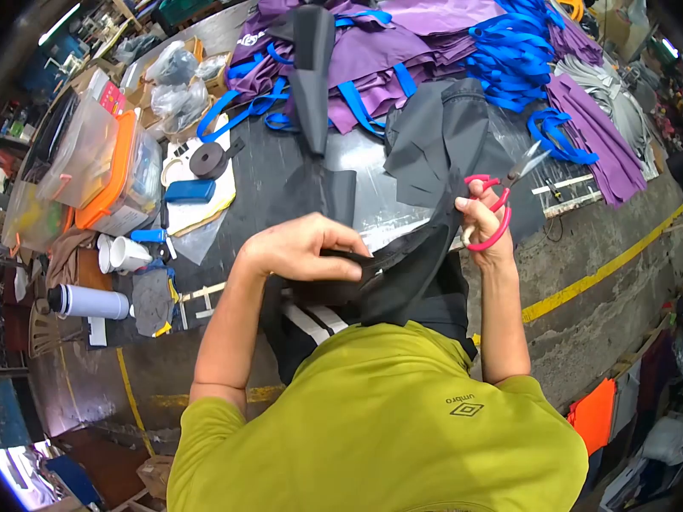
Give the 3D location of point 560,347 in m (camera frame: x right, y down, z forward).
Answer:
(1.305, 0.536, 1.082)

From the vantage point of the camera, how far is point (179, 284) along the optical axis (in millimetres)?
566

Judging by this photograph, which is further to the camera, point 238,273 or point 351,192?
point 351,192

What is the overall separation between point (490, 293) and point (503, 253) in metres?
0.073

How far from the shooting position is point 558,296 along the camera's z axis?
1145 millimetres

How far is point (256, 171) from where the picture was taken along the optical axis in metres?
0.601

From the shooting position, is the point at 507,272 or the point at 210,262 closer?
the point at 507,272

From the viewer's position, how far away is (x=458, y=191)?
0.325m

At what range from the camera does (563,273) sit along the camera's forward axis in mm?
1181

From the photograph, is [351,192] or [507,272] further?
[351,192]

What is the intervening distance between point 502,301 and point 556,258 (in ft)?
4.462

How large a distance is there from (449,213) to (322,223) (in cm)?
17.1

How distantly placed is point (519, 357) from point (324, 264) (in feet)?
1.165

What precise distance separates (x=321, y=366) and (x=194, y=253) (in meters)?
0.439

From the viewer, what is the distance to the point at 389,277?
1.374 ft

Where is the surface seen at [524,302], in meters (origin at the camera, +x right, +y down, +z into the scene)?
(1.031, 0.257, 1.206)

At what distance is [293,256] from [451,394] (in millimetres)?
242

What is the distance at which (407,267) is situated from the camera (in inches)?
15.87

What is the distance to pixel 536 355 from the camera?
1.102m

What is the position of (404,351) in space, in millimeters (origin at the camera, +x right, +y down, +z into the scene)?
(88, 135, 346)

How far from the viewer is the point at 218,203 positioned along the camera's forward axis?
575 millimetres
